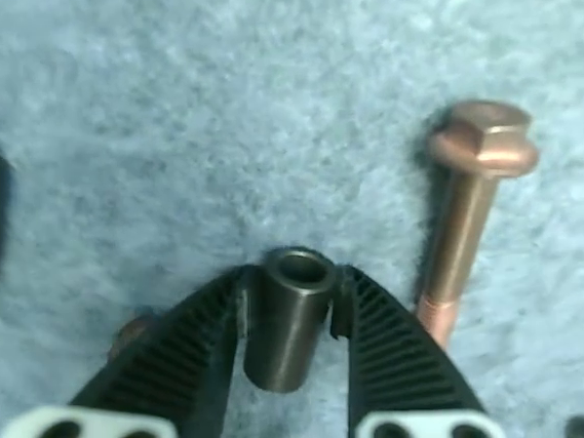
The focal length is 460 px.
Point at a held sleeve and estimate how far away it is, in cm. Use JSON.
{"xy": [297, 314], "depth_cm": 10.7}
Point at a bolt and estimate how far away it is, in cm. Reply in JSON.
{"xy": [471, 212], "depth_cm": 9.6}
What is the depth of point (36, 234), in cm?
11.5
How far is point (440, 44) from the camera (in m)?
0.09
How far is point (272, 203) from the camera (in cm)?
10.9
